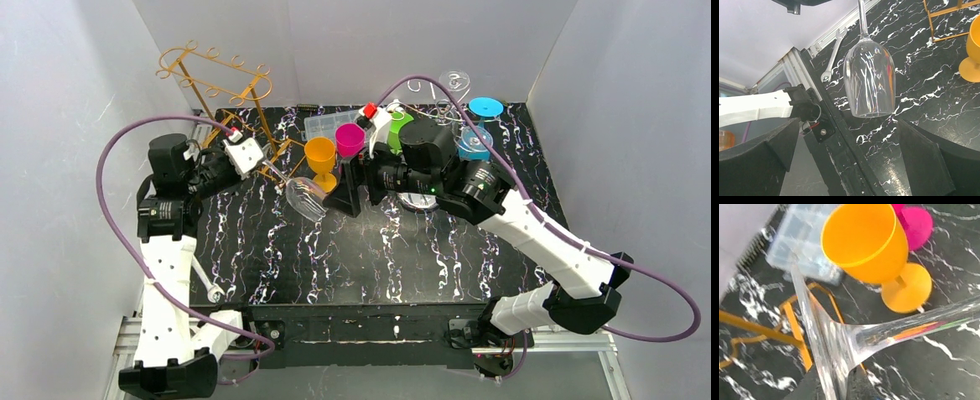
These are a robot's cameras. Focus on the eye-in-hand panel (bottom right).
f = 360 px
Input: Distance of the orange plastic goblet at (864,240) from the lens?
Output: 43.2 centimeters
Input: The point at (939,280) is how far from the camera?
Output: 49.6 centimeters
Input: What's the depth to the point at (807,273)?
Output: 56.2 centimeters
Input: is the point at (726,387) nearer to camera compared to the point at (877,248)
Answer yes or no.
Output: no
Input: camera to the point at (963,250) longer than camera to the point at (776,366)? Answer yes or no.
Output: no
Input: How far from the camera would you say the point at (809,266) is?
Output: 56.5 centimeters
